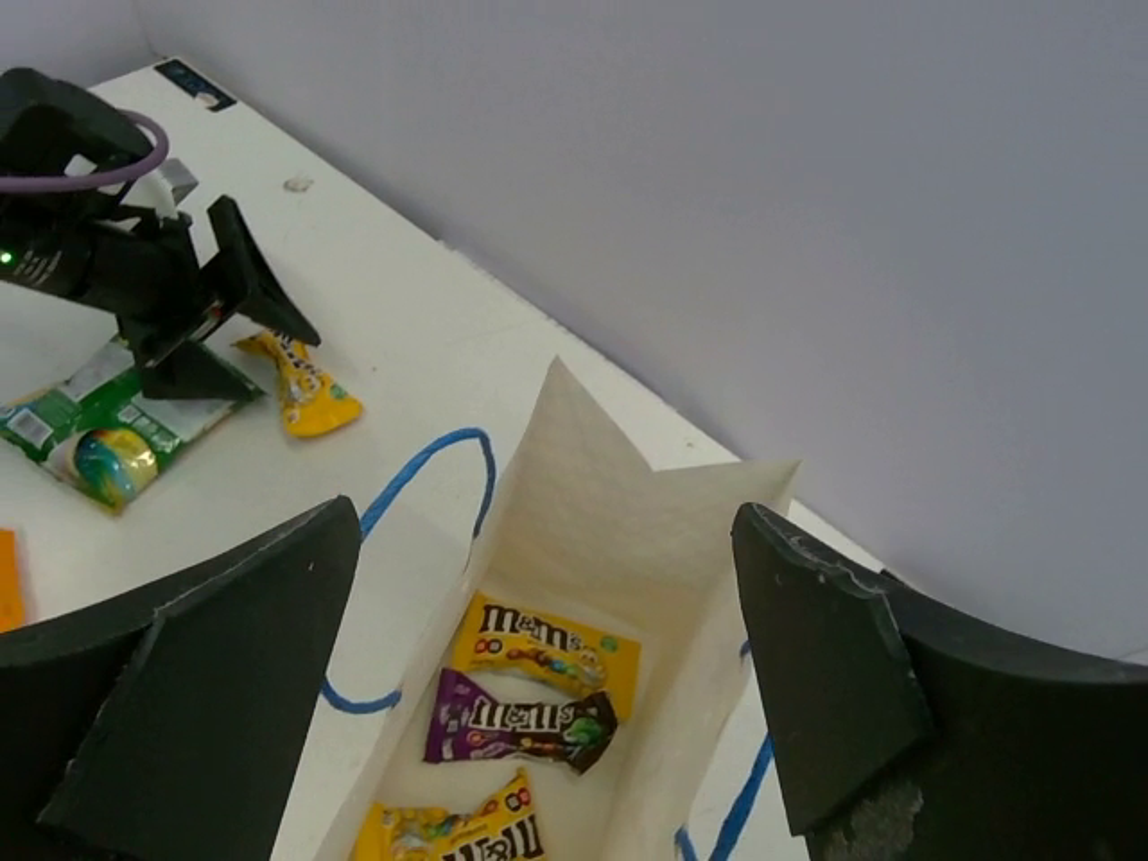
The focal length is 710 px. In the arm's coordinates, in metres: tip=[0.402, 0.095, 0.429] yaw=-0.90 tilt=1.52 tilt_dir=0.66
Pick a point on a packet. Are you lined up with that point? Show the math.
Packet: pixel (580, 659)
Going straight down, the gripper lands at: (441, 809)
Offset right in the image ~ 0.089 m
Offset up in the image ~ 0.102 m
Image right, in the arm's axes = (cos(yaw), sin(yaw)) = (cos(-0.90), sin(-0.90)) = (0.622, -0.783)
Image up, in the arm's axes = (-sin(yaw), cos(yaw)) = (0.783, 0.622)
Move = offset right * image right + offset up * image up = 0.089 * (0.622, -0.783) + 0.102 * (0.783, 0.622) = (0.135, -0.006) m
Target = tip + move = (0.402, 0.095) + (0.135, -0.006) = (0.537, 0.089) m
Length of the move = sqrt(0.135**2 + (-0.006)**2) = 0.135 m
Lined up (within 0.02 m)? 0.135 >= 0.02, so no
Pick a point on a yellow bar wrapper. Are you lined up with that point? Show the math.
Yellow bar wrapper: pixel (499, 829)
Going straight down, the gripper lands at: (441, 809)
Offset right in the image ~ 0.038 m
Offset up in the image ~ -0.011 m
Image right, in the arm's axes = (cos(yaw), sin(yaw)) = (cos(-0.90), sin(-0.90)) = (0.622, -0.783)
Image up, in the arm's axes = (-sin(yaw), cos(yaw)) = (0.783, 0.622)
Move = offset right * image right + offset up * image up = 0.038 * (0.622, -0.783) + (-0.011) * (0.783, 0.622) = (0.015, -0.037) m
Target = tip + move = (0.402, 0.095) + (0.015, -0.037) = (0.417, 0.058) m
Length of the move = sqrt(0.015**2 + (-0.037)**2) = 0.040 m
Lined up (within 0.02 m)? 0.040 >= 0.02, so no
